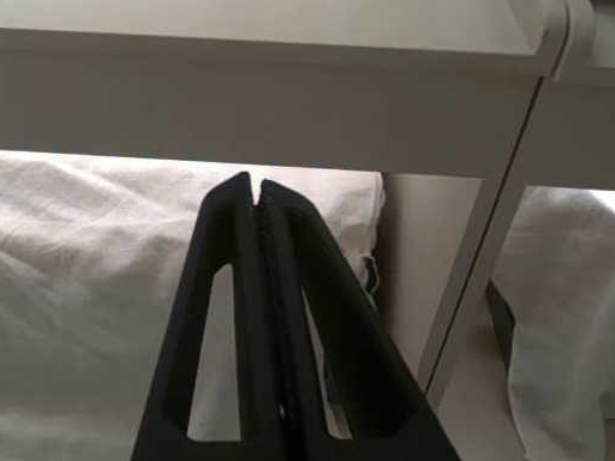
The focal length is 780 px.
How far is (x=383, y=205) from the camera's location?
849 mm

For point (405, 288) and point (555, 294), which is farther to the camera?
point (555, 294)

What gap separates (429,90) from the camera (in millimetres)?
520

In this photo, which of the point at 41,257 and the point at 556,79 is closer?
the point at 556,79

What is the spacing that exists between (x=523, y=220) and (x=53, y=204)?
500mm

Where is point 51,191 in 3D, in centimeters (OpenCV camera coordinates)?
(-27.5, -4.2, 80.6)

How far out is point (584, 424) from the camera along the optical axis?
0.880 m

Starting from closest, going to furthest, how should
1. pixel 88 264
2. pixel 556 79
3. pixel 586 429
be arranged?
pixel 556 79 → pixel 88 264 → pixel 586 429

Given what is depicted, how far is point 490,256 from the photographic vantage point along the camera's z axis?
63.6 cm

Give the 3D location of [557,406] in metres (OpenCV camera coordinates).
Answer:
(0.263, 0.189, 0.883)

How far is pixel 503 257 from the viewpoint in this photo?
0.902 metres

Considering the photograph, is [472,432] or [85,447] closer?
[85,447]

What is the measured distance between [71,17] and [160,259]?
0.338m

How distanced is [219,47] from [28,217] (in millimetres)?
401

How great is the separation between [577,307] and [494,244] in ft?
0.901

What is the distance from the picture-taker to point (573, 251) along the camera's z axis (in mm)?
855

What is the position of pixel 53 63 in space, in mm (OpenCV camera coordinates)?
(-165, -109, 489)

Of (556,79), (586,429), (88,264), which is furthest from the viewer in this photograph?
(586,429)

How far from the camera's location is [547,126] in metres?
0.548

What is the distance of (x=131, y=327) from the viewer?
2.612ft

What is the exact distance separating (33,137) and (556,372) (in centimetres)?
61.4

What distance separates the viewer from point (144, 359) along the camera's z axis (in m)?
0.800

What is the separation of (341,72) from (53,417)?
52.5cm
